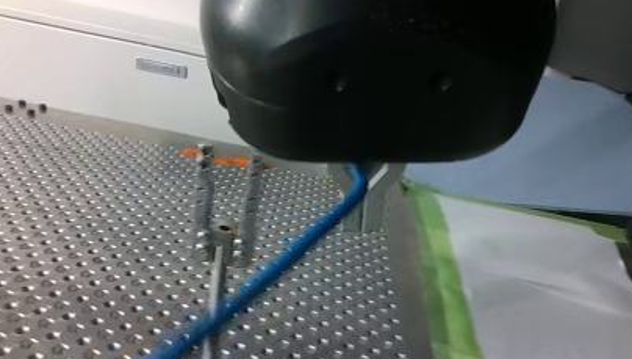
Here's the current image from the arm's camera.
- Quick one: depth of the spot at pixel column 129, row 350?
[A] 17.1cm
[B] 31.6cm
[C] 58.3cm
[D] 9.3cm
- B
- I need to know which of the spot at pixel column 313, row 257 and the spot at pixel column 484, row 345 is farther from the camera.
[A] the spot at pixel column 484, row 345
[B] the spot at pixel column 313, row 257
- B
- The spot at pixel column 121, row 257 is how far from the camera?
[A] 40.7cm
[B] 23.0cm
- A
- Does the spot at pixel column 113, row 30 appear closer to the camera than the spot at pixel column 58, row 159 in this picture?
[A] No
[B] Yes
- A
- Along the viewing direction, how far away is the spot at pixel column 435, row 297?
[A] 44.0cm
[B] 73.8cm
- A
- What is the Euclidean distance between the spot at pixel column 435, row 297 and the spot at pixel column 313, row 257?
[A] 76.2cm
[B] 12.1cm
[C] 22.4cm
[D] 41.3cm
- B
